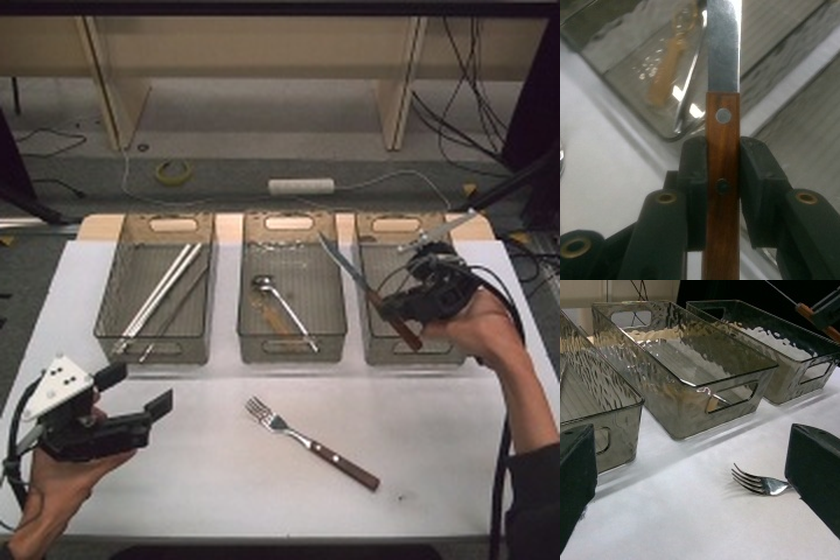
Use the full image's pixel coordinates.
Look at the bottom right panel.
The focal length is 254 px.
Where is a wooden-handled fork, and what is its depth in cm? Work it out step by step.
Pixel: (758, 484)
Endpoints: (731, 473), (783, 491)
Apparent span = sqrt((783 - 731)**2 + (491 - 473)**2) = 55 px
True span ~ 5.6 cm
Depth = focal length * true span / apparent span = 254 * 5.6 / 55 = 25.9 cm
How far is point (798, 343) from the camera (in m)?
0.483
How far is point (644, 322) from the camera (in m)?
0.475
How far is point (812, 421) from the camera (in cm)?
37.2
